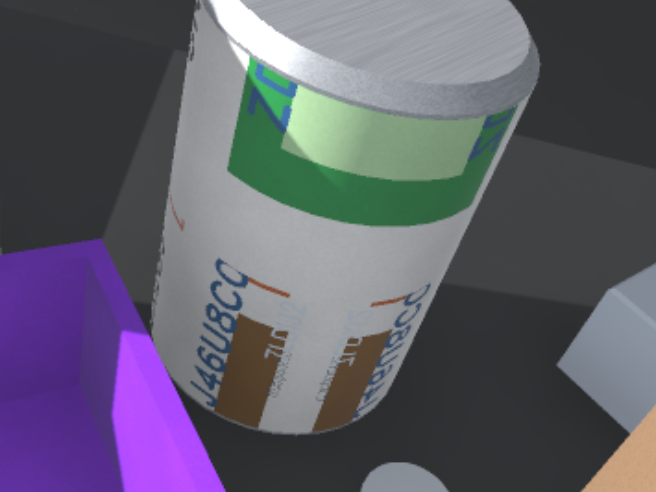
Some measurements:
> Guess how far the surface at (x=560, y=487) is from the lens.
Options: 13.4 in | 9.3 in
9.3 in
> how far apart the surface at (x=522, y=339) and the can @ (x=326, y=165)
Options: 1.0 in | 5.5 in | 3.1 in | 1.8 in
5.5 in
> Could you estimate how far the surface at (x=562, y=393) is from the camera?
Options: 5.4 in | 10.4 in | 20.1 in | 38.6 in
10.4 in
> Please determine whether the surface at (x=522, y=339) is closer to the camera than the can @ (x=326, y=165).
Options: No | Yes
No
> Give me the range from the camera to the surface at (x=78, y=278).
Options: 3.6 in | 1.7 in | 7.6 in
7.6 in
